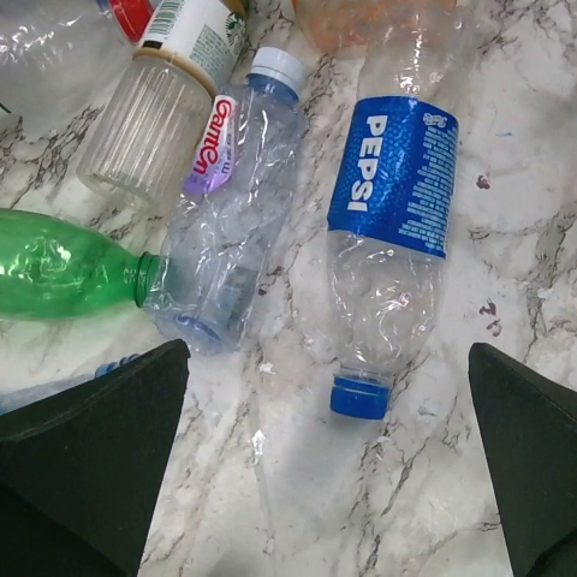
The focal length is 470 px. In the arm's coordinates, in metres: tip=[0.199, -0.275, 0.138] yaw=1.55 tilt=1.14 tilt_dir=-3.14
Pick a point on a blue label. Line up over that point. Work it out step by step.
Blue label: at (394, 186)
Going straight down, the gripper lands at: (345, 380)
Gap right in the image ≈ 0.027 m
Gap up in the image ≈ 0.096 m
Image right, in the arm's axes = (cos(yaw), sin(yaw)) = (cos(1.55), sin(1.55)) = (0.021, 1.000)
Image up, in the arm's axes = (-sin(yaw), cos(yaw)) = (-1.000, 0.021)
Move = gap right × image right + gap up × image up = 0.027 × (0.021, 1.000) + 0.096 × (-1.000, 0.021) = (-0.095, 0.029) m
New position = tip + move = (0.199, -0.275) + (-0.095, 0.029) = (0.104, -0.246) m
Length of the move = √((-0.095)² + 0.029²) = 0.099 m
Already lined up (within 0.02 m)? 0.099 ≥ 0.02, so no
